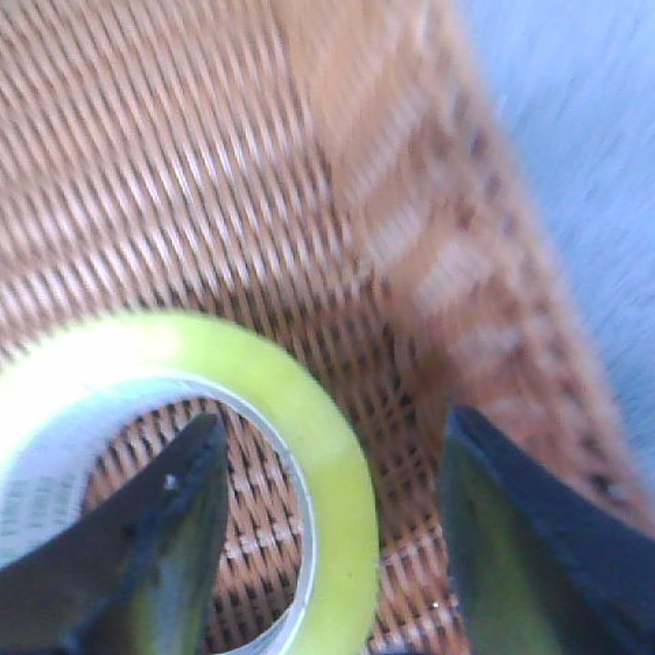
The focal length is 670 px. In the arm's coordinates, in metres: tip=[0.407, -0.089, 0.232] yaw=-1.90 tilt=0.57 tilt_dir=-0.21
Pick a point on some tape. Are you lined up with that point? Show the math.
Tape: pixel (7, 490)
Spot straight below the gripper: (333, 477)
Offset right in the picture: about -0.081 m
Offset up in the picture: about -0.007 m
Picture right, in the arm's axes = (cos(yaw), sin(yaw)) = (cos(-1.90), sin(-1.90)) = (-0.323, -0.946)
Picture up, in the arm's axes = (-sin(yaw), cos(yaw)) = (0.946, -0.323)
Move = offset right * picture right + offset up * picture up = -0.081 * (-0.323, -0.946) + (-0.007) * (0.946, -0.323) = (0.020, 0.079) m
Target = tip + move = (0.407, -0.089) + (0.020, 0.079) = (0.427, -0.010) m
Length of the move = sqrt(0.020^2 + 0.079^2) = 0.081 m
Lined up (within 0.02 m)? 0.081 >= 0.02, so no
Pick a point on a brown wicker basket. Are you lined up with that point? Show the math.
Brown wicker basket: pixel (289, 169)
Spot straight below the gripper: (333, 477)
Offset right in the picture: about -0.020 m
Offset up in the picture: about 0.099 m
Picture right, in the arm's axes = (cos(yaw), sin(yaw)) = (cos(-1.90), sin(-1.90)) = (-0.323, -0.946)
Picture up, in the arm's axes = (-sin(yaw), cos(yaw)) = (0.946, -0.323)
Move = offset right * picture right + offset up * picture up = -0.020 * (-0.323, -0.946) + 0.099 * (0.946, -0.323) = (0.100, -0.013) m
Target = tip + move = (0.407, -0.089) + (0.100, -0.013) = (0.507, -0.102) m
Length of the move = sqrt(0.100^2 + (-0.013)^2) = 0.101 m
Lined up (within 0.02 m)? 0.101 >= 0.02, so no
